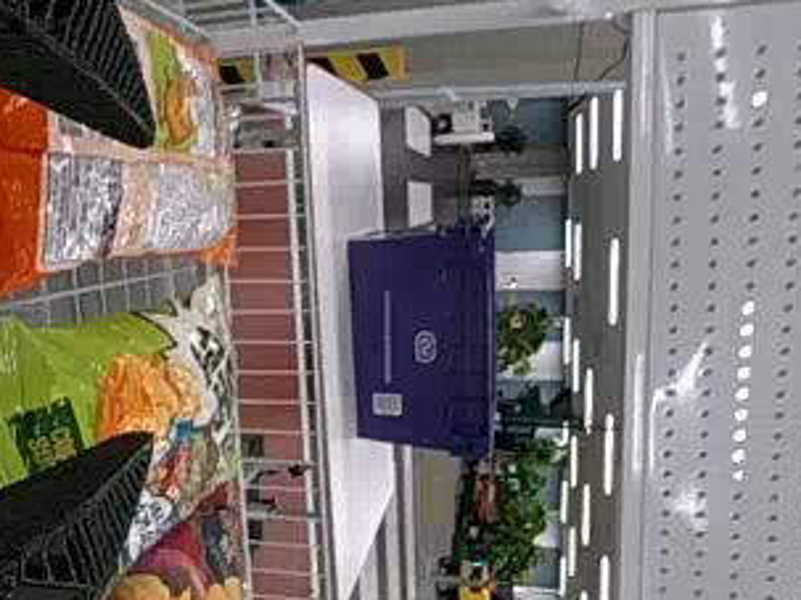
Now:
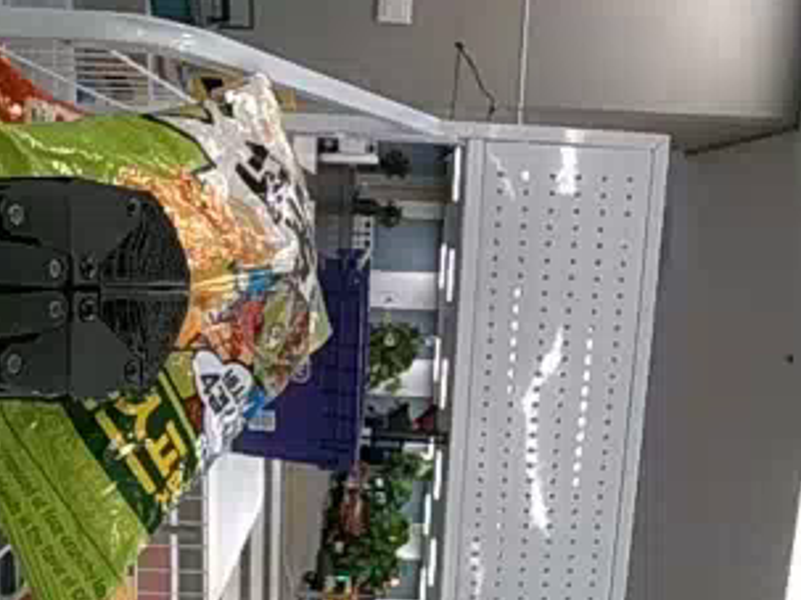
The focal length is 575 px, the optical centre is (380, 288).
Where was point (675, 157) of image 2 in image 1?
out of view
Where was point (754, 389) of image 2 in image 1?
out of view
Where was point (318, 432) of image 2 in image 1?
[447, 415]
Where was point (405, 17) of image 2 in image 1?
out of view
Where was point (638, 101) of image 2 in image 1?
out of view
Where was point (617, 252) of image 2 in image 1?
out of view
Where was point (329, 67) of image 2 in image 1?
hidden
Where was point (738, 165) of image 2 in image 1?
out of view
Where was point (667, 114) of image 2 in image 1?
out of view
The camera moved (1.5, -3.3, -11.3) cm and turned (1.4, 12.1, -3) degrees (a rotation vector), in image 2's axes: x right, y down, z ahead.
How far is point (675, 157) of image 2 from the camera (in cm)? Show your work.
In image 1: out of view, so can't triangulate
Estimated depth ≈ 305.2 cm
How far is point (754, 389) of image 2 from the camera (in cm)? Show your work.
In image 1: out of view, so can't triangulate
Estimated depth ≈ 227.0 cm
